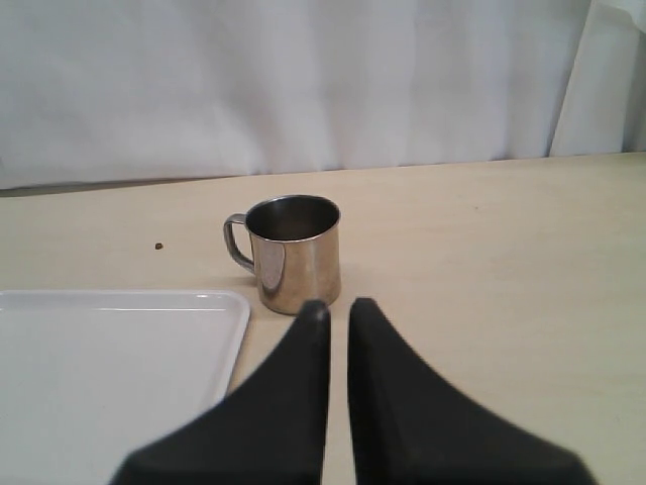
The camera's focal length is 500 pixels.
<question>From where this photo was taken, how far away is the tray at x=102, y=354, in mm? Reply in plain English.</question>
<answer>Close to 404 millimetres.</answer>
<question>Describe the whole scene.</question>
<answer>A shiny metal mug with a handle stands on a light wooden tabletop, next to a white tray that is partly out of view at the left. Two dark gripper fingers reach in from the bottom edge. A pale, fabric-like sheet hangs behind the table.</answer>
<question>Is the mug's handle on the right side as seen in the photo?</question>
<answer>No, it's on the left side.</answer>
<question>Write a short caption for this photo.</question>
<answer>Metal mug beside a white tray</answer>
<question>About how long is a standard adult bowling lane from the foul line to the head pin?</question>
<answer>About 18 metres (60 feet)</answer>
